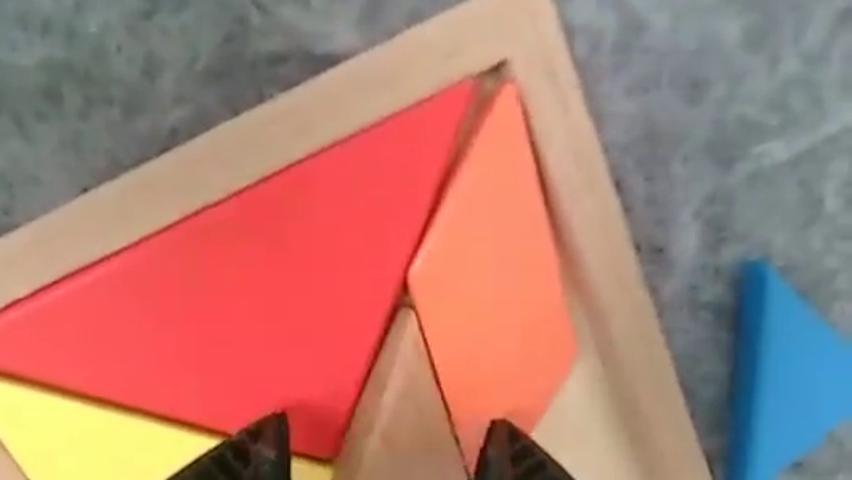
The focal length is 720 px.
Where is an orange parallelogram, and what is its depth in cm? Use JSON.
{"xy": [501, 276], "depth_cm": 13.1}
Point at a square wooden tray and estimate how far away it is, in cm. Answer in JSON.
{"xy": [194, 188], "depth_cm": 12.0}
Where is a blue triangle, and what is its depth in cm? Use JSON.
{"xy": [780, 381], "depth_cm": 13.8}
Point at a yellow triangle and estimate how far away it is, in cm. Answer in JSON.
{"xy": [98, 453], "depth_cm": 12.8}
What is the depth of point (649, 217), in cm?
13.4
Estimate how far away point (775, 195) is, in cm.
13.6
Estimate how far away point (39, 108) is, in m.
0.12
